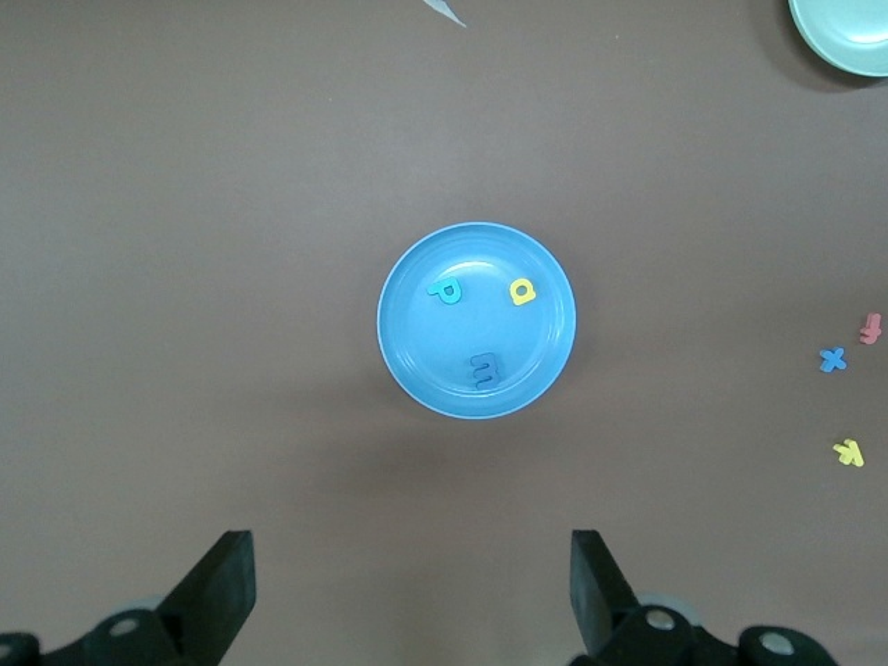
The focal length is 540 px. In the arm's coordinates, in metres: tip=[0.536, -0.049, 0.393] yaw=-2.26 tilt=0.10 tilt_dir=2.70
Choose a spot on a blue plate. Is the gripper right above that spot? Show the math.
Blue plate: pixel (476, 318)
Where the gripper would land: (428, 328)
Error right in the picture ≈ 0.050 m
Error up in the picture ≈ 0.009 m
Picture right, in the arm's axes = (cos(yaw), sin(yaw)) = (cos(-2.26), sin(-2.26)) = (-0.636, -0.772)
Picture up, in the arm's axes = (-sin(yaw), cos(yaw)) = (0.772, -0.636)
Move = error right * picture right + error up * picture up = 0.050 * (-0.636, -0.772) + 0.009 * (0.772, -0.636) = (-0.025, -0.044) m
New position = tip + move = (0.536, -0.049) + (-0.025, -0.044) = (0.511, -0.093) m
Distance to move = sqrt((-0.025)^2 + (-0.044)^2) = 0.051 m
Lined up (within 0.02 m)? 0.051 >= 0.02, so no
